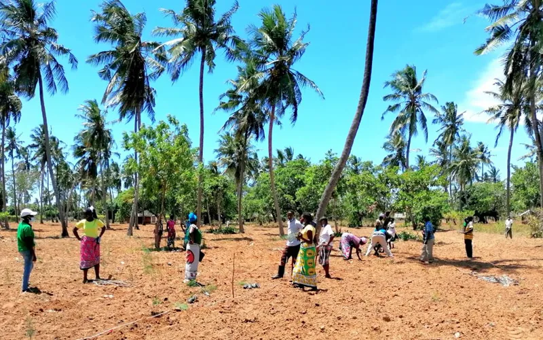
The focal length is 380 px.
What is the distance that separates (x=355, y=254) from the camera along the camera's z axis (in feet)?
44.7

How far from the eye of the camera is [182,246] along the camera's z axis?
17062mm

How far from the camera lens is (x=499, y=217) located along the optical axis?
49.0 meters

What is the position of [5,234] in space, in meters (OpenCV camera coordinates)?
(-16.66, 4.06, 23.66)

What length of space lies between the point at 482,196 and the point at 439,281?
4431cm

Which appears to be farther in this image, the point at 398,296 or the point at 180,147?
the point at 180,147

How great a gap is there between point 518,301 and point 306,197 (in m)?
19.6

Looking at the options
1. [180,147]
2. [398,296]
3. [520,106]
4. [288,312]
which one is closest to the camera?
[288,312]

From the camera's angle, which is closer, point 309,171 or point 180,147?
point 180,147

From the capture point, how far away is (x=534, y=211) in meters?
21.4

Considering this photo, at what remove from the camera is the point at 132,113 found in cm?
2475

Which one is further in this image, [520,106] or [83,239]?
[520,106]

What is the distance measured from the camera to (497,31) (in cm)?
1675

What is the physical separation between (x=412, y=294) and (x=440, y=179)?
15149mm

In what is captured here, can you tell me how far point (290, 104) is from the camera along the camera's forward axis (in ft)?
69.0

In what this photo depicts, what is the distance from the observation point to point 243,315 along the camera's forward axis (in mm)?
6023

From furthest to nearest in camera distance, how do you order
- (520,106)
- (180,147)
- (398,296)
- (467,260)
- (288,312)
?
(520,106) → (180,147) → (467,260) → (398,296) → (288,312)

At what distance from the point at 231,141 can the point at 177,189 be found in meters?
13.2

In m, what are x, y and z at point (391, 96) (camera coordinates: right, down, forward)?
(9.88, -6.02, 31.12)

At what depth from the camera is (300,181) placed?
3438 centimetres

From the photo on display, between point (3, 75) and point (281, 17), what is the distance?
45.7 ft

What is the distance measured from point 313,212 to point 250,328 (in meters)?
25.3

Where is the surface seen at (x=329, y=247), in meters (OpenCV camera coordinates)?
(1.41, 1.89, 9.17)
